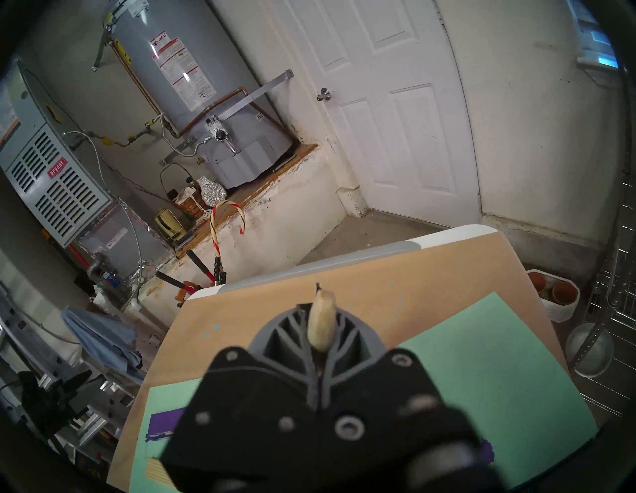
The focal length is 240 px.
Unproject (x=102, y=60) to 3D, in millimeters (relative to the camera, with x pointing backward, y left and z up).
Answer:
(-1249, 1488, 1252)

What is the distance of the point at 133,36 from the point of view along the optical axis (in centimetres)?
101.5

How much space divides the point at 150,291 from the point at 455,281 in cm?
146.7

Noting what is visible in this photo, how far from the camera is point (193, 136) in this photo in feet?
4.599

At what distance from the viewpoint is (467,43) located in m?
0.601

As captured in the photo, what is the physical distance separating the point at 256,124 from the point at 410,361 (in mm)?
1616

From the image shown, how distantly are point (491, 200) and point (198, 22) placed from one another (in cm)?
179.0

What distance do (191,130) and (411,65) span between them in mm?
1240

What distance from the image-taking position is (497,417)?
17.1cm

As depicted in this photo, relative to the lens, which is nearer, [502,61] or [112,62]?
[502,61]

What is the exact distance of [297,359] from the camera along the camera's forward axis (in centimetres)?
8.3

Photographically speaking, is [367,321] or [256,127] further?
[256,127]

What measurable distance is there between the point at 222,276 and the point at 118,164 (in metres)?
1.310

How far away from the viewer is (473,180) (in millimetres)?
968

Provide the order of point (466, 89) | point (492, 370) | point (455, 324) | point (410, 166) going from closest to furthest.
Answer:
1. point (492, 370)
2. point (455, 324)
3. point (466, 89)
4. point (410, 166)

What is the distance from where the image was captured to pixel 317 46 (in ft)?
3.500

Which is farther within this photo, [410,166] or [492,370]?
[410,166]

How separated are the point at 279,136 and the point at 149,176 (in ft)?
3.445

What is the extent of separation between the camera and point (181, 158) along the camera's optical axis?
1792mm

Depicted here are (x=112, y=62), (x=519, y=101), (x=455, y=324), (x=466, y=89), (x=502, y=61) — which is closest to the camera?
(x=455, y=324)

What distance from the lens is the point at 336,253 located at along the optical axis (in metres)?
1.660

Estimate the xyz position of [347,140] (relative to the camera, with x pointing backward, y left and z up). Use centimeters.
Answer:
(-143.8, -19.6, 60.5)

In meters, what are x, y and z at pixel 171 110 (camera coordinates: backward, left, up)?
(-1.306, 0.856, 0.766)
